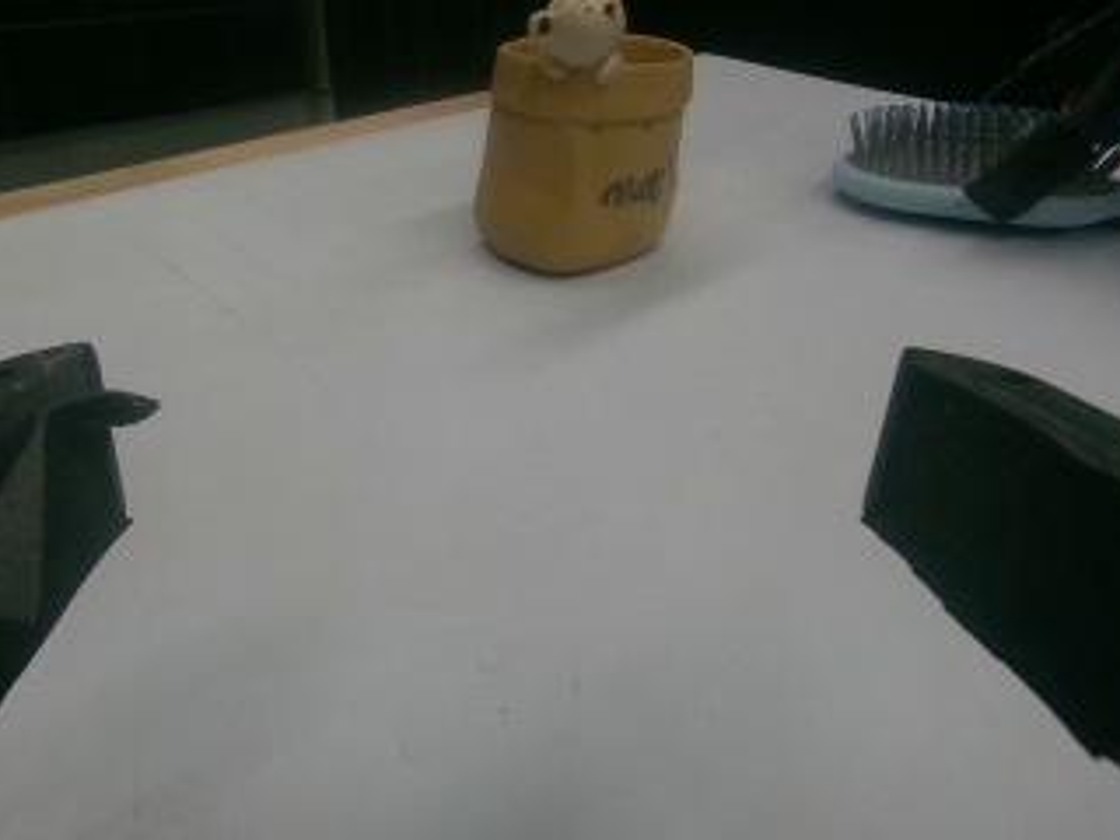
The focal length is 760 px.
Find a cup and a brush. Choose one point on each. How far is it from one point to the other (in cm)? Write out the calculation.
Cup: pixel (579, 166), depth ≈ 38.4 cm
Brush: pixel (939, 148), depth ≈ 50.6 cm
Difference across the image ≈ 26.8 cm
Depth difference = 50.6 − 38.4 = 12.2 cm
Straight-line distance = √(difference across the image² + depth difference²) = √(26.8² + 12.2²) = 29.4 cm
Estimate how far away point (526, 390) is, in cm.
33.3
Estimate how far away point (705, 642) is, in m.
0.228
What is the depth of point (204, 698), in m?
0.210
